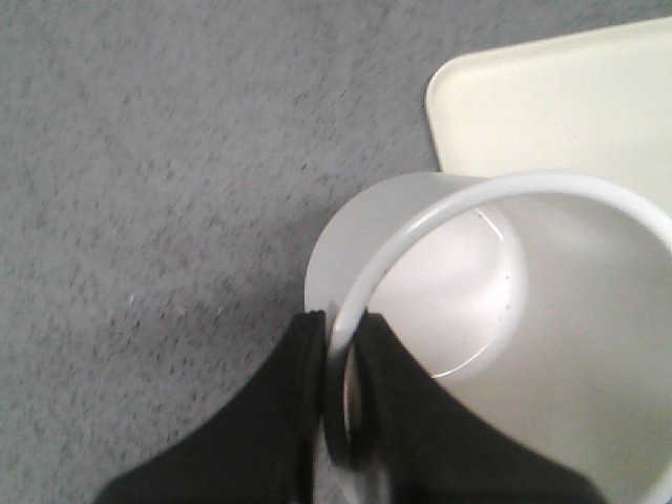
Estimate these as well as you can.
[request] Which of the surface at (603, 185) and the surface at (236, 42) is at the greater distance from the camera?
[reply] the surface at (236, 42)
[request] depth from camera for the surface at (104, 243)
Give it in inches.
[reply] about 13.7 in
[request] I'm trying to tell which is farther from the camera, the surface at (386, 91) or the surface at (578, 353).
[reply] the surface at (386, 91)
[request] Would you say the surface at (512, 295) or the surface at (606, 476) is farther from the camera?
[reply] the surface at (512, 295)
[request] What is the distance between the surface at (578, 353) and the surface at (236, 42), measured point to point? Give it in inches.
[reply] about 12.8 in
